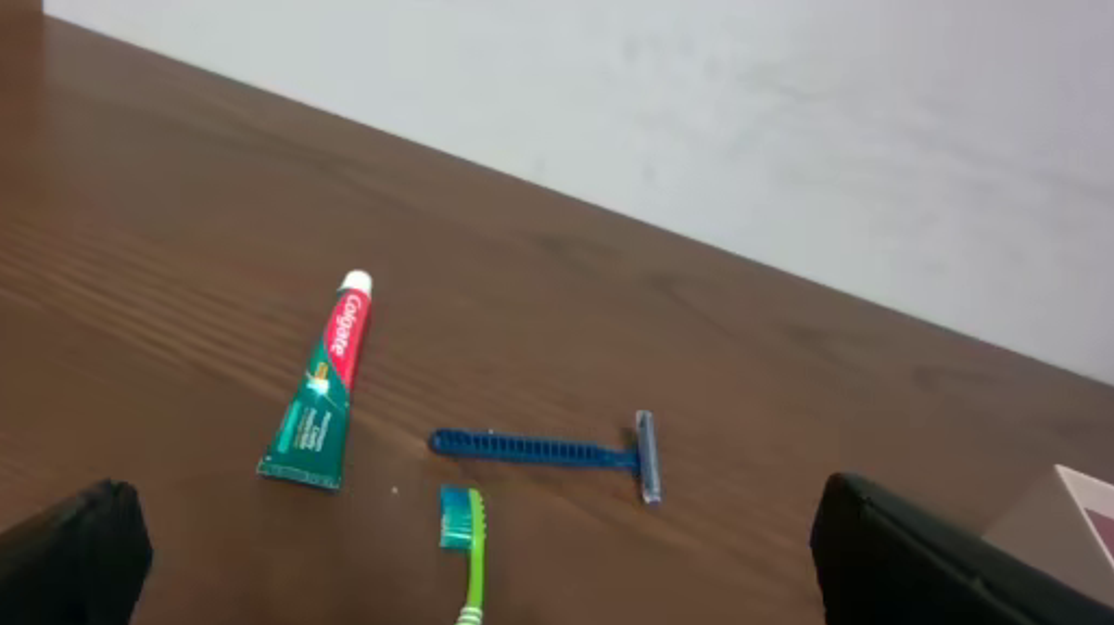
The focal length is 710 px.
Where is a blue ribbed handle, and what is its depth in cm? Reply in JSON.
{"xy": [450, 443], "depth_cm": 33.1}
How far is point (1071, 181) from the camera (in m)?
0.522
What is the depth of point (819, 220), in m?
0.581
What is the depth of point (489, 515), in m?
0.308
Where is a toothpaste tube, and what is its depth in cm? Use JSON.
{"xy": [300, 458], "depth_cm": 29.6}
